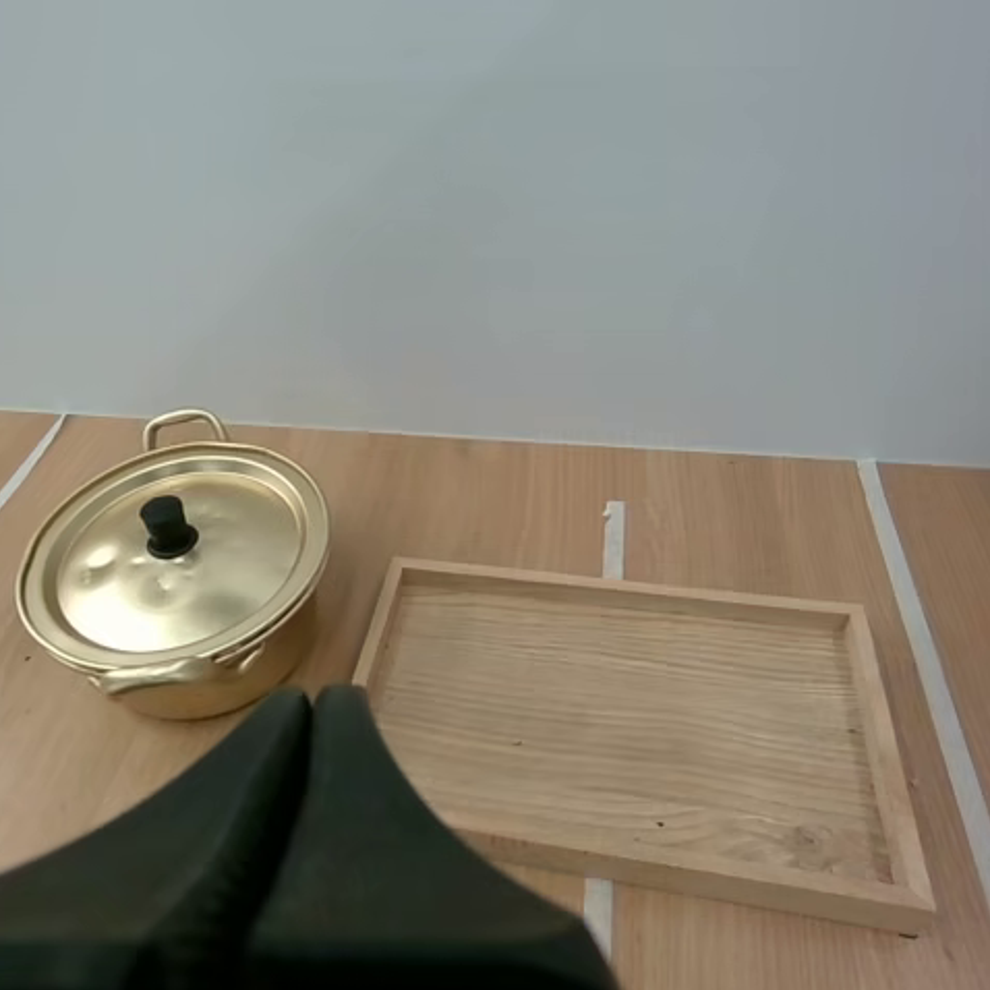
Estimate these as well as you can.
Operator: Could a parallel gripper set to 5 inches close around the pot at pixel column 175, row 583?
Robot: No.
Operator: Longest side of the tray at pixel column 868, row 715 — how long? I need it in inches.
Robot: Approx. 10.3 inches.
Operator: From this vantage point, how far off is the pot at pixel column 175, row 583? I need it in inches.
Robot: Approx. 16.4 inches.
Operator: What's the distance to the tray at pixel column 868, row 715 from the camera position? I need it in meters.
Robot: Approx. 0.385 meters.
